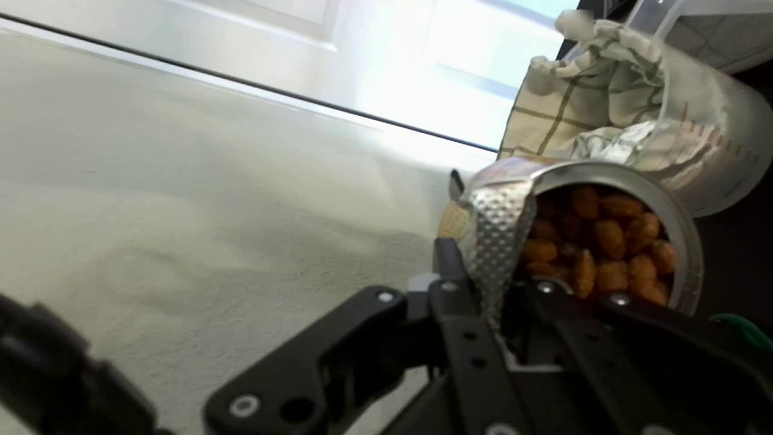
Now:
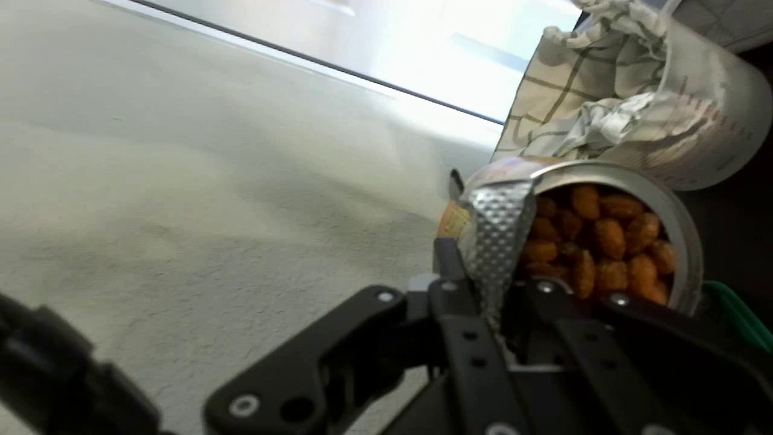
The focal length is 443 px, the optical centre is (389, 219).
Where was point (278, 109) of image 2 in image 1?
[262, 149]
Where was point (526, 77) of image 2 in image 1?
[516, 108]
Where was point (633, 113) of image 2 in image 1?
[634, 144]
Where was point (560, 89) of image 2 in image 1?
[552, 119]
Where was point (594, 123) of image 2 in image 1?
[594, 156]
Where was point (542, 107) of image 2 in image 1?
[535, 138]
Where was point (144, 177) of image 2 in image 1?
[116, 233]
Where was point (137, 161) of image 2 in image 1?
[109, 216]
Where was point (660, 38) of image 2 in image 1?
[655, 64]
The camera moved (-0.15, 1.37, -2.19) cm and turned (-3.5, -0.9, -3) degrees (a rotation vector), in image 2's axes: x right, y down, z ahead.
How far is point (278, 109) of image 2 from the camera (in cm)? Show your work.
Same point in image 1: (262, 149)
Lens distortion: small
Corrected for the turn = (262, 149) rotated by (3.5, 0.9, 3) degrees = (273, 115)
Parallax in y = 115 - 109 = 6 px, too small to triangulate
Depth ≈ 61.4 cm
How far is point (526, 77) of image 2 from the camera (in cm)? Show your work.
Same point in image 1: (516, 108)
Lens distortion: small
Corrected for the turn = (516, 108) rotated by (3.5, 0.9, 3) degrees = (532, 85)
Parallax in y = 85 - 77 = 8 px, too small to triangulate
Depth ≈ 38.5 cm
